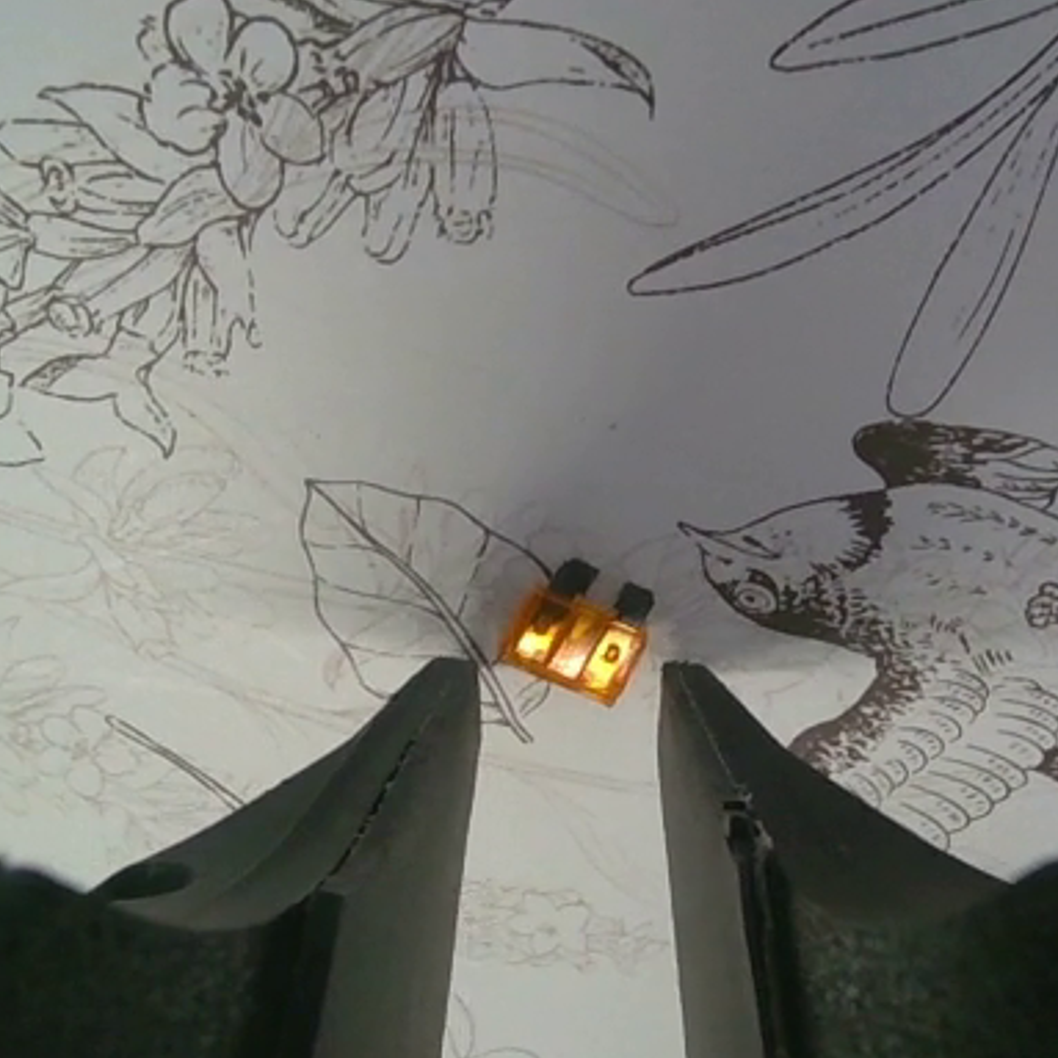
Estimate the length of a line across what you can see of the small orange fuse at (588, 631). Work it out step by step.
Actual size ≈ 1.8 cm
Endpoints: (527, 604), (640, 654)
Size in the image = √((640 - 527)² + (654 - 604)²) = 124 px
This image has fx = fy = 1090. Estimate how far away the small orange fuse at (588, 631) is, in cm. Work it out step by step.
Depth = focal length · actual size / size in the image = 1090 · 1.8 / 124 = 15.8 cm
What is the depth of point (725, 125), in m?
0.121
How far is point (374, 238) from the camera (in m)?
0.127
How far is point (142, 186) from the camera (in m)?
0.125
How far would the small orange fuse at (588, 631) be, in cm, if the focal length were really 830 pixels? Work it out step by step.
Depth = focal length · actual size / size in the image = 830 · 1.8 / 124 = 12.0 cm
